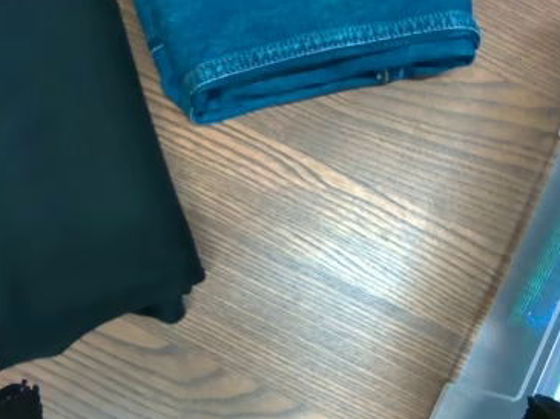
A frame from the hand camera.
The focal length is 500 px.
The along-axis distance from the fingertips to the folded black cloth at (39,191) works out to 21cm.
Aligning the TCP with the folded black cloth requires a shift to the left.
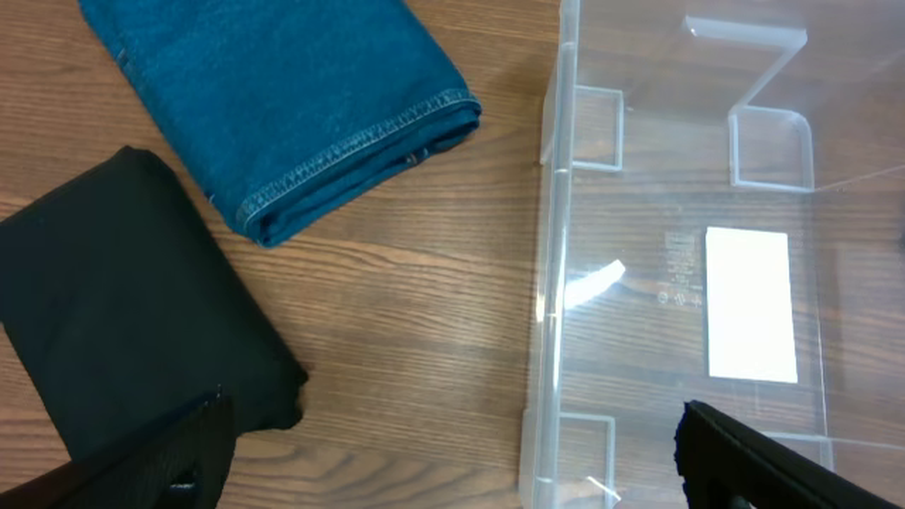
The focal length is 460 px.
The along-axis distance from the fingertips to the folded black cloth at (127,311) works out to 19cm.
Aligning the TCP with the folded black cloth at (127,311) requires a shift to the left.
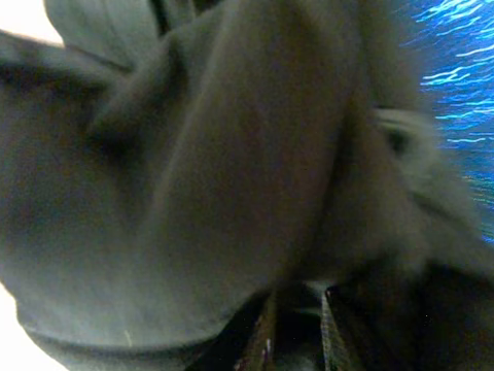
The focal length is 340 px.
The along-axis distance from the fingertips to the black cloth at (199,175) works out to 3cm.
Aligning the TCP with the black cloth at (199,175) requires a shift to the left.
